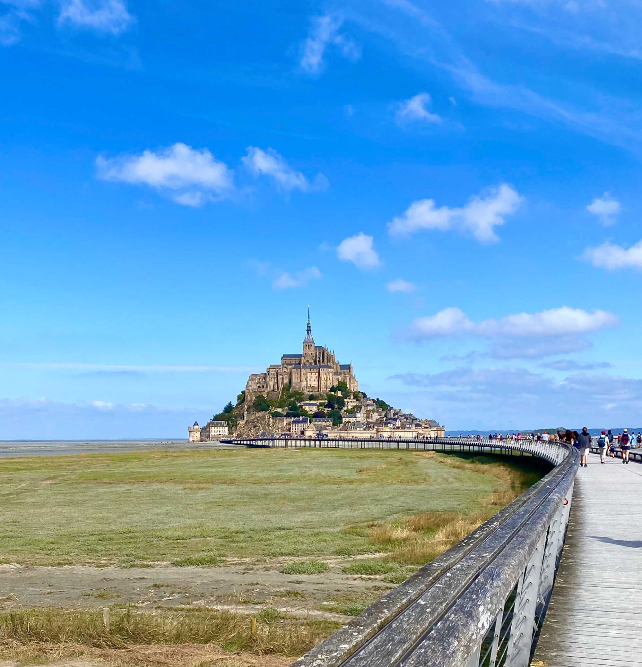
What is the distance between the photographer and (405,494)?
28.0 meters

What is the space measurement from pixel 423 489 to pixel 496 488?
5.51 meters

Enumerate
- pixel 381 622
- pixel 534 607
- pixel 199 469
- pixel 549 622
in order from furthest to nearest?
1. pixel 199 469
2. pixel 549 622
3. pixel 534 607
4. pixel 381 622

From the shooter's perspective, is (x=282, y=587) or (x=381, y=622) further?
(x=282, y=587)

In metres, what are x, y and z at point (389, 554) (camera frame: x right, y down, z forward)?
(1.65, 5.28, 14.64)

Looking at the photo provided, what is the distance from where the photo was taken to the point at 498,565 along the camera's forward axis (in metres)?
3.23

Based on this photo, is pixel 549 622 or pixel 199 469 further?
pixel 199 469

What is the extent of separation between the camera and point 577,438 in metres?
26.3

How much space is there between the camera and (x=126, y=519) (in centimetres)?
2081

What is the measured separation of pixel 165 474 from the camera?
42.7 m

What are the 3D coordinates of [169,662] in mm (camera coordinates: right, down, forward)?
(-1957, 4241, 7902)

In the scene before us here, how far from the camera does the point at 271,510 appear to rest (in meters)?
22.6

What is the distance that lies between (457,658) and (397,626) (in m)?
0.24

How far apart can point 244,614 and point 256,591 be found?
1532 mm

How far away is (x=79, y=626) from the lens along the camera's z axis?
357 inches

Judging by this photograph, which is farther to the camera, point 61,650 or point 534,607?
point 61,650

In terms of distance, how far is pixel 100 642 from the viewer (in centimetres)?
856

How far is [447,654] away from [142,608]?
9.72 meters

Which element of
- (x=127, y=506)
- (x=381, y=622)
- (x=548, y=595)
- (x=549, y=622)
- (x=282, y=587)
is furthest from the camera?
(x=127, y=506)

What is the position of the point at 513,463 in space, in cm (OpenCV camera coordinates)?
(1629, 1105, 5194)

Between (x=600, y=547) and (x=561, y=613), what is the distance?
3474mm

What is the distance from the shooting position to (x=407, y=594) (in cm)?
266

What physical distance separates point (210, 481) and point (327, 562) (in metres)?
23.7
